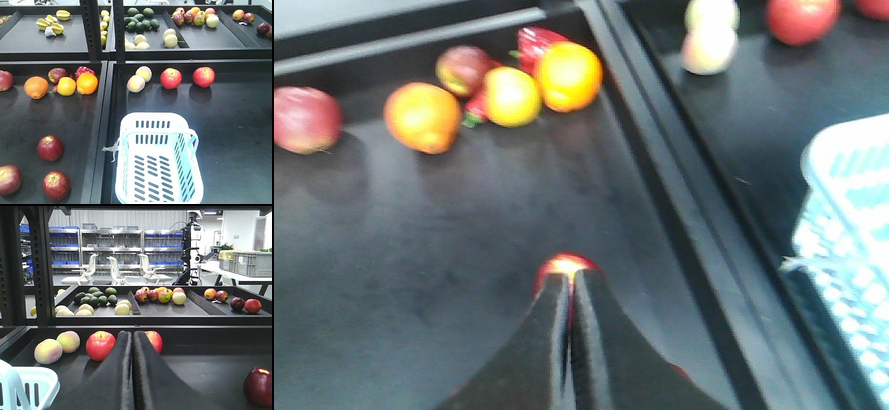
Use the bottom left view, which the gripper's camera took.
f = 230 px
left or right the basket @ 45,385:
Left.
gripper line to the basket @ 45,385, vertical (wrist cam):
229 mm down.
